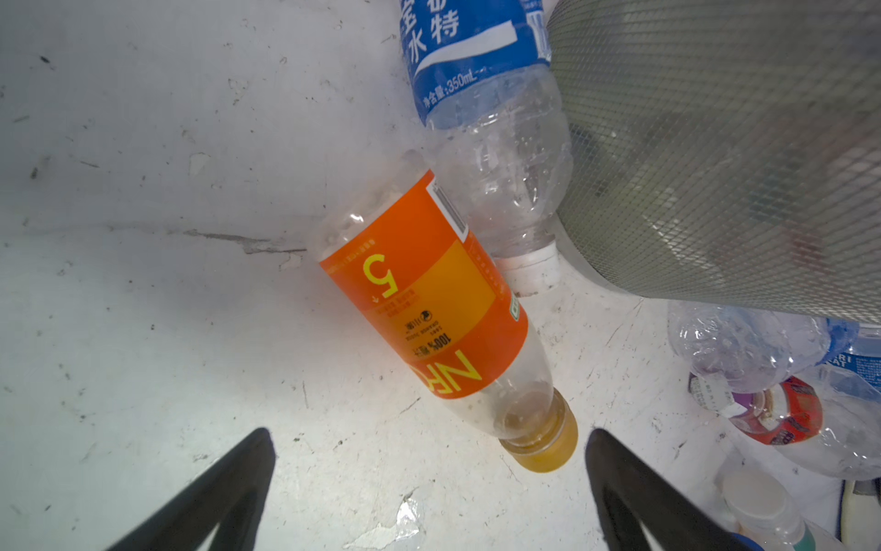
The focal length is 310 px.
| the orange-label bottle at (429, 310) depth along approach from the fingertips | 0.033 meters. |
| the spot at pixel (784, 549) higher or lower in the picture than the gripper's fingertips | Lower. |
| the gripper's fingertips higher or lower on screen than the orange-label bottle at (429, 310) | Lower. |
